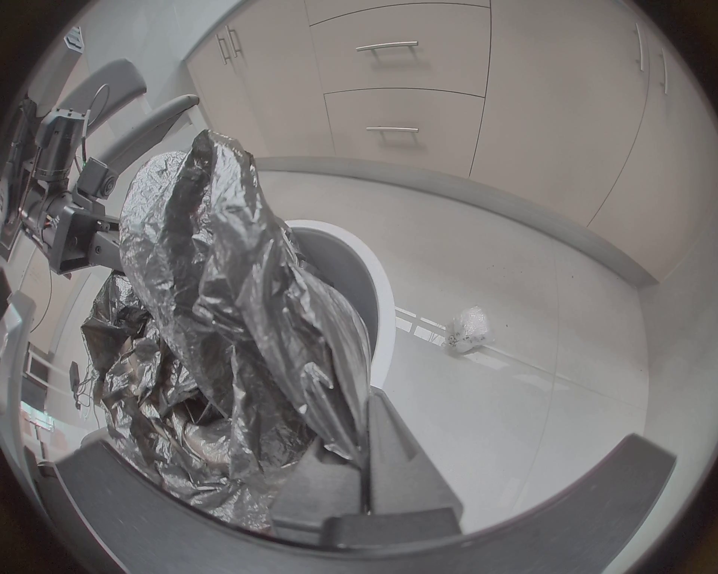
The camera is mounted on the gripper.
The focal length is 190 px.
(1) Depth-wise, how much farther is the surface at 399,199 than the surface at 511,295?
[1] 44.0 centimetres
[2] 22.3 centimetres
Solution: [2] 22.3 centimetres
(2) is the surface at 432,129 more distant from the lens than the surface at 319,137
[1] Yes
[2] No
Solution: [2] No
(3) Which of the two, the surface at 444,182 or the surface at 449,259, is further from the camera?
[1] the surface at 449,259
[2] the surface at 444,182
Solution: [2] the surface at 444,182
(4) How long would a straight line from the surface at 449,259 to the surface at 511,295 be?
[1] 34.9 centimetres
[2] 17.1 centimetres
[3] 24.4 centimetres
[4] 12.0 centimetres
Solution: [2] 17.1 centimetres
